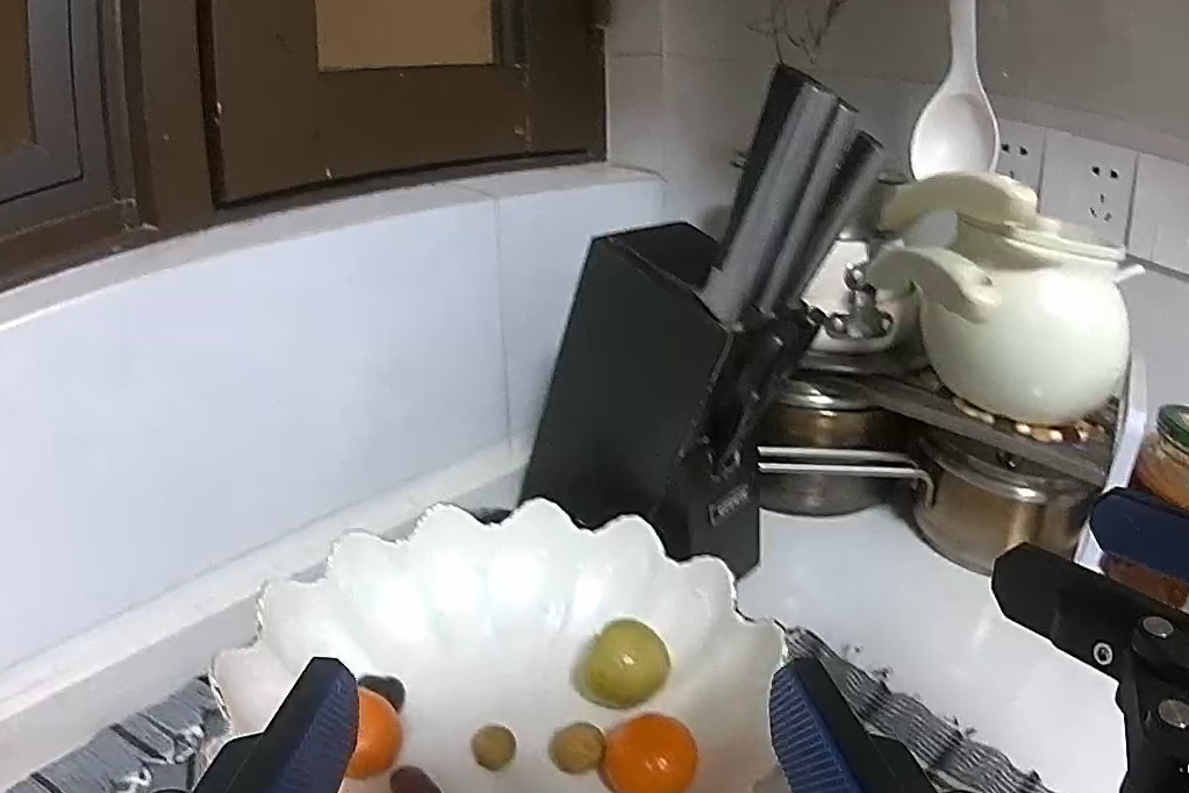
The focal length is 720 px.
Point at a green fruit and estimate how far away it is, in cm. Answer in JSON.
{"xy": [627, 659], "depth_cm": 36.0}
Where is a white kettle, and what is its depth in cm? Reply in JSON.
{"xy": [1021, 302], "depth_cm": 36.0}
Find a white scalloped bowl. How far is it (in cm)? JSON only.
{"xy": [485, 618], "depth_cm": 43.4}
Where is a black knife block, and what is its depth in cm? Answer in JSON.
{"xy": [645, 398], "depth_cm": 40.6}
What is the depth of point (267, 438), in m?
0.41
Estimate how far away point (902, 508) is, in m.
0.56
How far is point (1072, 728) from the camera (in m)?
0.34
